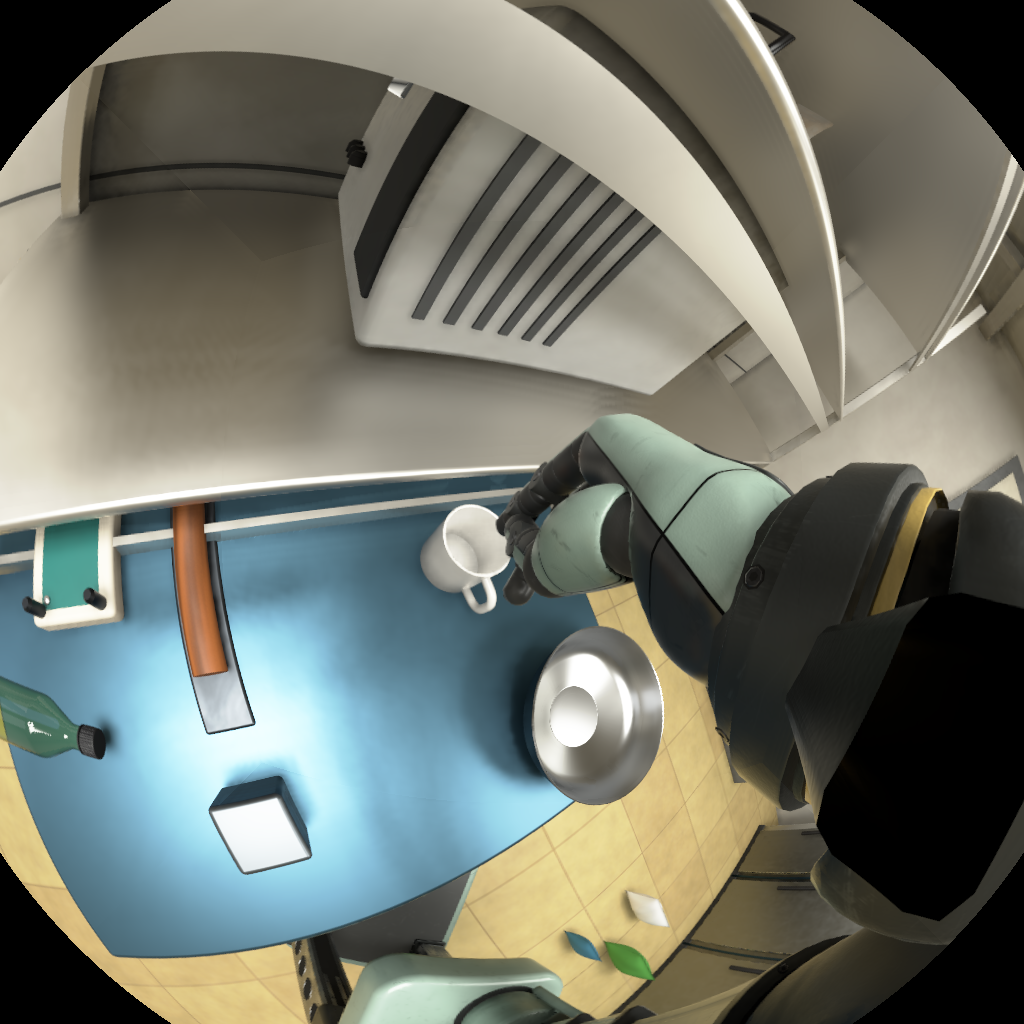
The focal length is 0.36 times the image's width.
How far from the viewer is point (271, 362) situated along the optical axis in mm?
326

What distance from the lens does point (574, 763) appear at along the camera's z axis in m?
0.430

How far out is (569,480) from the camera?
15.7cm

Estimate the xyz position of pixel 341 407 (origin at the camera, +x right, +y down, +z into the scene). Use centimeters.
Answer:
(-18.2, -11.1, 35.6)

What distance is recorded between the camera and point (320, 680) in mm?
333

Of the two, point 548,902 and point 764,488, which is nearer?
point 764,488

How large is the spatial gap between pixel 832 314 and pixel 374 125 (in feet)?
2.578

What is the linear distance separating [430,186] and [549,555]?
32.3 cm

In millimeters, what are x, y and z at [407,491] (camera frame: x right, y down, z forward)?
(-145, -28, 500)

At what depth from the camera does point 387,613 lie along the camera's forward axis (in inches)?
16.20

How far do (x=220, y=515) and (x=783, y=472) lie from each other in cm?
286.4

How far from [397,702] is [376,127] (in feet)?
2.788

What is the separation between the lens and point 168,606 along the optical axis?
26.4 cm

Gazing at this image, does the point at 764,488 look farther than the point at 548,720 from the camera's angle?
No

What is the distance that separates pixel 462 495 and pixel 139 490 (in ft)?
1.305

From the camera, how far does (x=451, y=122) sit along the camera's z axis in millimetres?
178

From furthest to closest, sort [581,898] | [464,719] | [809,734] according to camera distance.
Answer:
[581,898]
[464,719]
[809,734]

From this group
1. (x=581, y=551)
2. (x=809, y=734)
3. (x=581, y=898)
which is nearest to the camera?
(x=809, y=734)

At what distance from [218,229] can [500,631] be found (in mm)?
792

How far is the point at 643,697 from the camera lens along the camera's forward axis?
50.7 cm

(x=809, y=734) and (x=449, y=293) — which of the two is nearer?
(x=809, y=734)

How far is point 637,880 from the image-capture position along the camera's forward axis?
116.3cm

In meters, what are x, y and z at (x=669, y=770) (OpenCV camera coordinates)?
(0.888, 1.458, 1.604)
